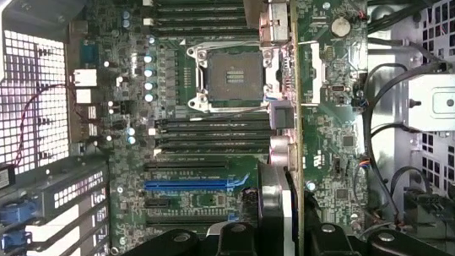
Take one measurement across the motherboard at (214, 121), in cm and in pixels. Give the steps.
True size: about 28.2 cm
Endpoints: (94, 121), (358, 121)
Size in pixels = 358 - 94 = 264 px
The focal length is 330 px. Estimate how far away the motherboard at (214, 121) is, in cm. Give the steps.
Distance from the camera = focal length * true size / size in pixels = 330 * 28.2 / 264 = 35.2 cm
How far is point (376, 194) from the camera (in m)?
0.370
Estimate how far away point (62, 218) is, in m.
0.281
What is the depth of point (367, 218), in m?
0.364
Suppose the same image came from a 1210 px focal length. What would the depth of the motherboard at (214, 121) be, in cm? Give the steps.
Distance from the camera = focal length * true size / size in pixels = 1210 * 28.2 / 264 = 129.2 cm
